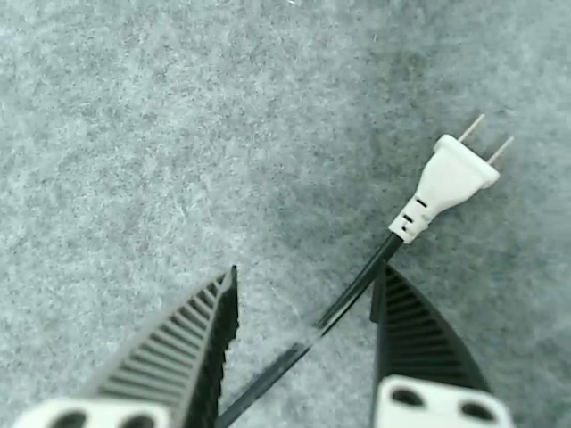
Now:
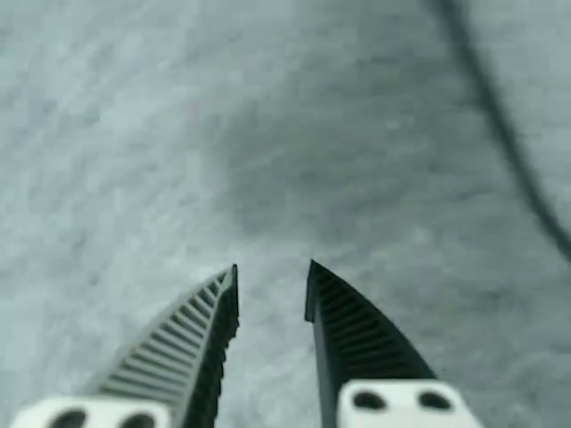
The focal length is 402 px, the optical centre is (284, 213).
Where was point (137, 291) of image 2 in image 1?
[178, 257]
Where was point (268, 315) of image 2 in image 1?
[290, 278]
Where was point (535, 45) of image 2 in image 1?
[510, 36]
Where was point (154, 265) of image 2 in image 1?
[193, 234]
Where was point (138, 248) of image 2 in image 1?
[181, 219]
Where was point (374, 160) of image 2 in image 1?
[379, 136]
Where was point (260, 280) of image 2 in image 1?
[283, 246]
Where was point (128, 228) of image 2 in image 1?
[173, 203]
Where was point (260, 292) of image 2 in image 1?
[283, 256]
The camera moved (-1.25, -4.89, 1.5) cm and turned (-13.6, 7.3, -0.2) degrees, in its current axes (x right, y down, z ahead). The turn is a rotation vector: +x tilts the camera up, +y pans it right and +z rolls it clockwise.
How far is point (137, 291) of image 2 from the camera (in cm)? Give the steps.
Match in image 1: (178, 257)
Lens distortion: small
With the camera's turn undone = (178, 257) rotated by (13.6, -7.3, 0.2) degrees = (120, 160)
Shift in y = 160 - 291 = -131 px
Pixels from centre = 160 - 213 = -53 px
Depth = (focal length * move down - pixels from centre * move ahead) / shift = (402 * (-4.89) - (-53) * 1.5) / (-131) = (-1965.78 - (-79.5)) / (-131) = -1886.28 / (-131) = 14.4 cm
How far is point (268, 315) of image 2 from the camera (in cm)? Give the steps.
Match in image 1: (290, 278)
Lens distortion: small
With the camera's turn undone = (290, 278) rotated by (13.6, -7.3, 0.2) degrees = (238, 182)
Shift in y = 182 - 315 = -133 px
Pixels from centre = 182 - 213 = -31 px
Depth = (focal length * move down - pixels from centre * move ahead) / shift = (402 * (-4.89) - (-31) * 1.5) / (-133) = (-1965.78 - (-46.5)) / (-133) = -1919.28 / (-133) = 14.4 cm
